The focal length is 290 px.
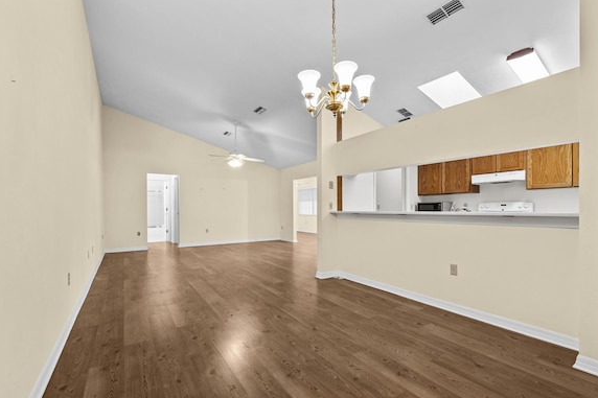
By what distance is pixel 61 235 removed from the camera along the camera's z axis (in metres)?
2.61

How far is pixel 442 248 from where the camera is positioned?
10.8 feet

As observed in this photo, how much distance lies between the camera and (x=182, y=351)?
238cm

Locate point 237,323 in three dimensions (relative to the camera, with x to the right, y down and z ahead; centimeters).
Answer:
(-62, 127, 294)

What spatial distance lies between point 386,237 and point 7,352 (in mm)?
3676

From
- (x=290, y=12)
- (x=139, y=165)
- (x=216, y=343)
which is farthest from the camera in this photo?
(x=139, y=165)

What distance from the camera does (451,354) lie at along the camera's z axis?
226 cm

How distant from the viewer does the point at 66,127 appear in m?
2.93

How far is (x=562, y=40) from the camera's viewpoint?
2.96 m

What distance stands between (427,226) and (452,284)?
706mm

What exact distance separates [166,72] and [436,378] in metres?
5.60

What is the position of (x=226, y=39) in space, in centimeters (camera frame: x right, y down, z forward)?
(-93, -206, 380)

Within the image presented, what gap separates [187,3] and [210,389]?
12.2 ft

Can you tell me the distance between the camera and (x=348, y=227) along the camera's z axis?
4.63 metres

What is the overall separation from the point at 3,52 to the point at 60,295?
6.47ft

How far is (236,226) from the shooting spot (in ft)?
31.7

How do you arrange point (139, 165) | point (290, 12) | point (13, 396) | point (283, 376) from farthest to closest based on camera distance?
point (139, 165) > point (290, 12) > point (283, 376) > point (13, 396)

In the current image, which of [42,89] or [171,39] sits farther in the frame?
[171,39]

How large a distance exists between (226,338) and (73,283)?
1.88m

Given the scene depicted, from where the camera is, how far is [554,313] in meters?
2.43

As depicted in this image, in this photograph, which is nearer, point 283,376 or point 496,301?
point 283,376

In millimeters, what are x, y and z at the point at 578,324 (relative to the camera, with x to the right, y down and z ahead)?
(2311, 1038, 2319)

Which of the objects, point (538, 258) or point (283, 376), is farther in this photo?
point (538, 258)
